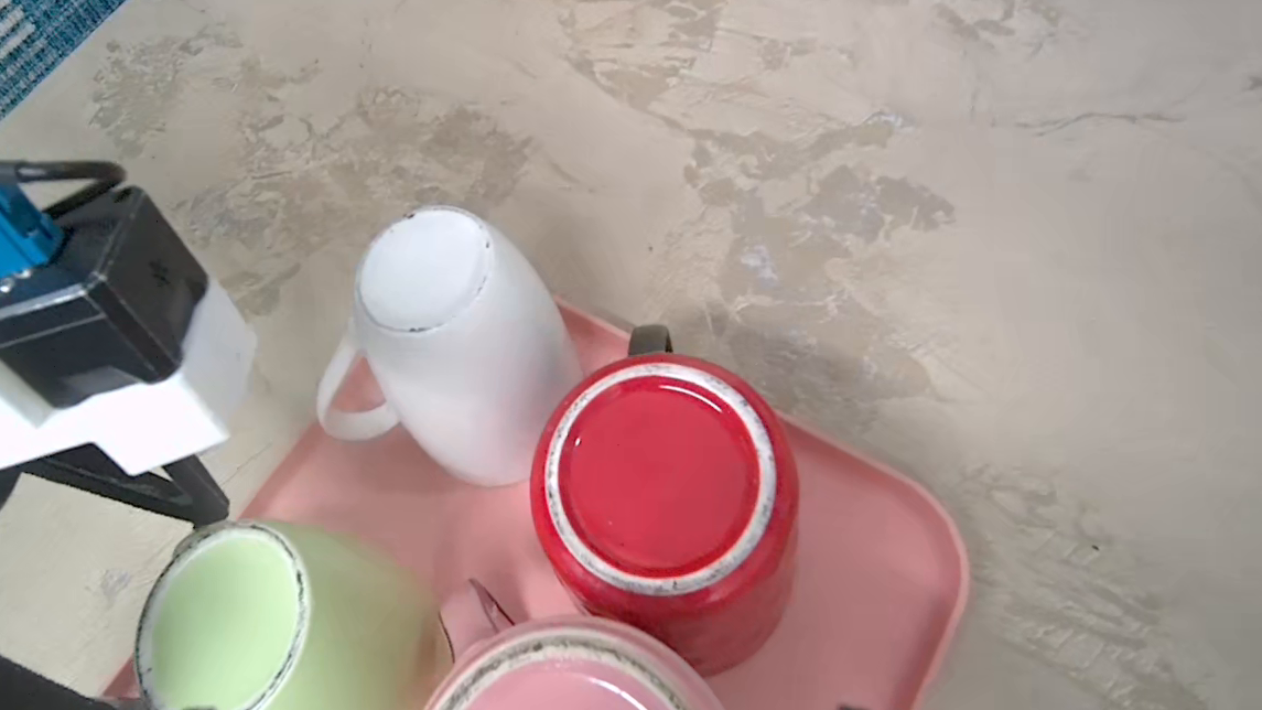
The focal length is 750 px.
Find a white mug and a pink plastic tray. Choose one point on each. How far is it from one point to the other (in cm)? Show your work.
White mug: at (459, 336), depth ≈ 25.6 cm
Pink plastic tray: at (855, 648), depth ≈ 26.8 cm
Difference across the image ≈ 17.6 cm
Depth difference = 26.8 - 25.6 = 1.2 cm
Distance = √(difference across the image² + depth difference²) = √(17.6² + 1.2²) = 17.6 cm
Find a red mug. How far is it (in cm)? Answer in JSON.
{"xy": [664, 483], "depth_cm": 22.7}
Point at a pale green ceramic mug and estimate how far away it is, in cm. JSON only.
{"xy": [289, 626], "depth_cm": 21.7}
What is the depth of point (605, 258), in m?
0.379
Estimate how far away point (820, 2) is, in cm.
42.7
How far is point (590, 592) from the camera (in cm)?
22.0
